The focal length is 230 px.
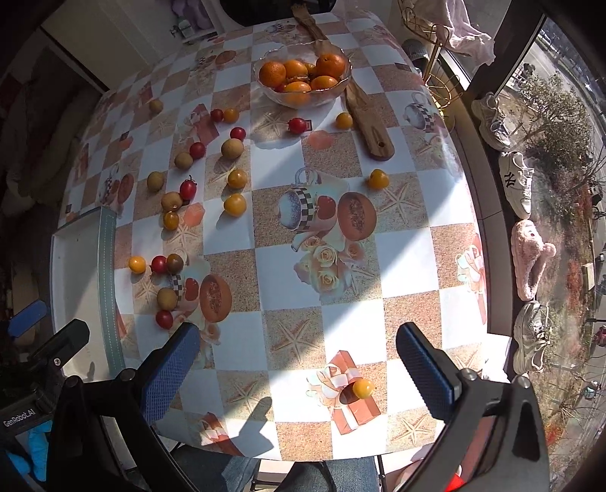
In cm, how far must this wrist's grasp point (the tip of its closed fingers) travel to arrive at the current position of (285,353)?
11.7

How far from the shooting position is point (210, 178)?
0.263 meters

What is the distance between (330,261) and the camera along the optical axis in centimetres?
23.3

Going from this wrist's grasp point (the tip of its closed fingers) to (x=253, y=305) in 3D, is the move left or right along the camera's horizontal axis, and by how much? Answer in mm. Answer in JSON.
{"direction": "left", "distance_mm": 47}

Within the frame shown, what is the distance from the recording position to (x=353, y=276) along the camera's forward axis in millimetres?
228

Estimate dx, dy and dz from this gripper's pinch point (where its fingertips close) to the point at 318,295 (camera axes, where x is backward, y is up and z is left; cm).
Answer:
(-10.1, 0.0, -2.0)

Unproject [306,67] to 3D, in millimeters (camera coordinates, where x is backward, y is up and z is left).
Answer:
(-248, 271, -14)

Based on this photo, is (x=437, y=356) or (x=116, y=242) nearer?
(x=437, y=356)

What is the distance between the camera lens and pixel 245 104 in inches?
10.76

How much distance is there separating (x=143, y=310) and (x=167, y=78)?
0.452 metres

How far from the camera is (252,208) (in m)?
0.250

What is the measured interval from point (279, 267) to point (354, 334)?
0.103 m

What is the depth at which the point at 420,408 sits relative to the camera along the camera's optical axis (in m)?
0.194

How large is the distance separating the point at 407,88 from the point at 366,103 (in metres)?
0.077

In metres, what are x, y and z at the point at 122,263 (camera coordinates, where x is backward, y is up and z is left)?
(-0.270, -0.007, 0.254)

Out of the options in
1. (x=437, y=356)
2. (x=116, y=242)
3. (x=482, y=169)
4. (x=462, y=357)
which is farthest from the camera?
(x=482, y=169)

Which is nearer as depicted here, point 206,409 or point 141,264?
point 206,409

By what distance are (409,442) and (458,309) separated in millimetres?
169

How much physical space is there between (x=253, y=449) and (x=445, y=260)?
313 millimetres

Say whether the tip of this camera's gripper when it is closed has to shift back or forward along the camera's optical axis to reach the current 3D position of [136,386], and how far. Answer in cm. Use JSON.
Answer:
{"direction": "back", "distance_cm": 7.3}

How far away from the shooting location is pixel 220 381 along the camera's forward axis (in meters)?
0.231

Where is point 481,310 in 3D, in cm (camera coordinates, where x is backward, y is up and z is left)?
(-19.5, -5.8, -20.6)

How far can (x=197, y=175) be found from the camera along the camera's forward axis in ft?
0.876

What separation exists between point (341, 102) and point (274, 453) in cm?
45.6

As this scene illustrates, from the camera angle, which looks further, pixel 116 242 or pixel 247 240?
pixel 116 242

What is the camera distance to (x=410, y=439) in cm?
18.8

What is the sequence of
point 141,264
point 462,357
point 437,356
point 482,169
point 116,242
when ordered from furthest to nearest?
point 482,169 > point 116,242 > point 141,264 > point 462,357 > point 437,356
